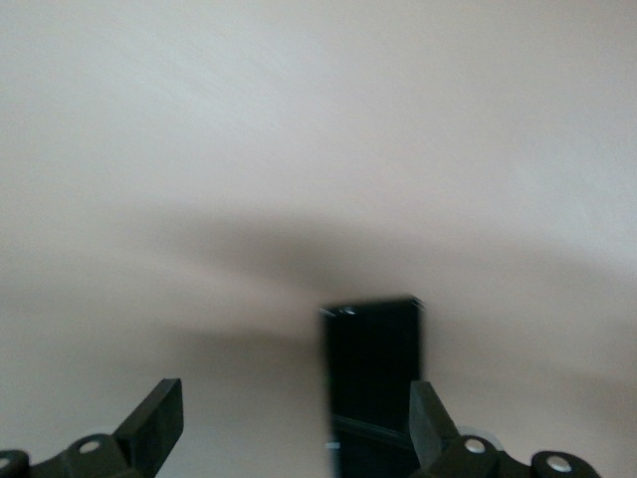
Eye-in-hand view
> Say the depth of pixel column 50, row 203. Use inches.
9.2in
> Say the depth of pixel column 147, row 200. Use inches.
9.5in
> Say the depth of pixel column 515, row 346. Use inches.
11.6in
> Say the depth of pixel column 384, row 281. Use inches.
10.7in
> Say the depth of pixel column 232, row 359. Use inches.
10.7in
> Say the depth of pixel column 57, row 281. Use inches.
9.7in
